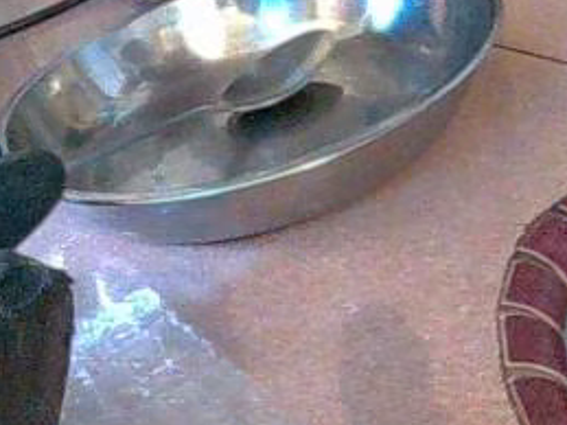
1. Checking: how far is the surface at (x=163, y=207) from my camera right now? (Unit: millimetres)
249 millimetres.
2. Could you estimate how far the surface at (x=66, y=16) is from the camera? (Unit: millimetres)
526 millimetres.
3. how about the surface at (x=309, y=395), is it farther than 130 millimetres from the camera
Yes.
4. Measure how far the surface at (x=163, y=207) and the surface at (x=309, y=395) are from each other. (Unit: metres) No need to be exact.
0.07 metres.
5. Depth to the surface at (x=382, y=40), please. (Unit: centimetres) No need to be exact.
34 centimetres.
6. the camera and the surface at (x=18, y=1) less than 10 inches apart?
No.
